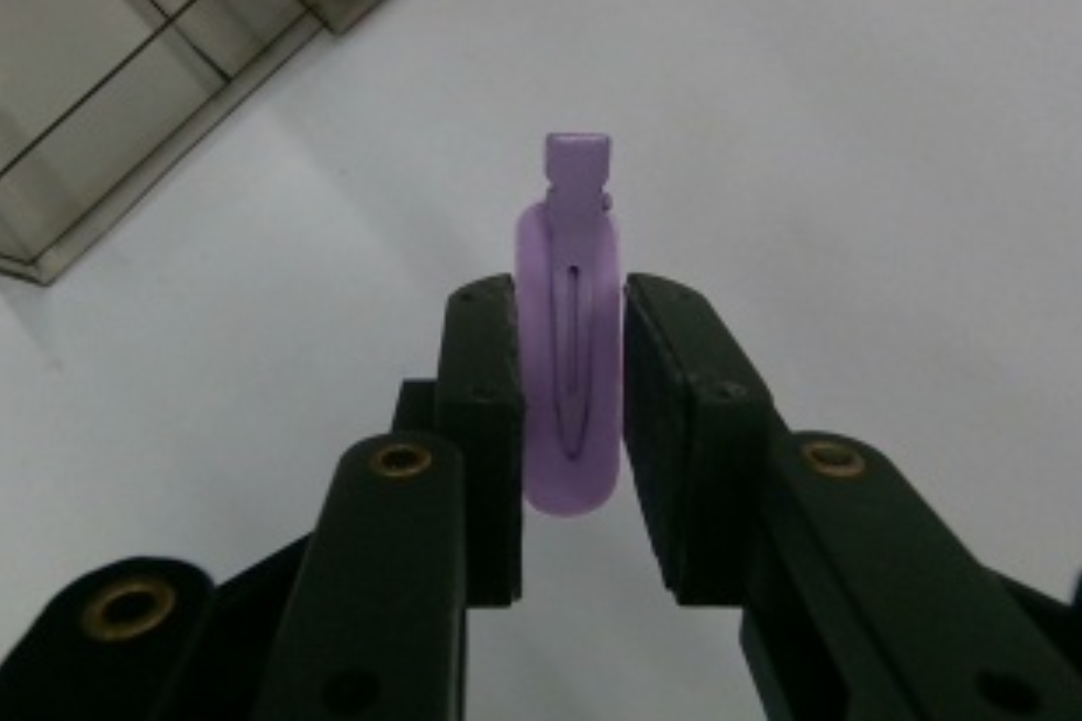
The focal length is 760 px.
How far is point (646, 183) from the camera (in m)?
0.169
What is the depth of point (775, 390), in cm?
15.8
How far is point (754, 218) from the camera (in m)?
0.165
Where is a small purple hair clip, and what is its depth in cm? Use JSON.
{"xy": [572, 341], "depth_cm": 9.5}
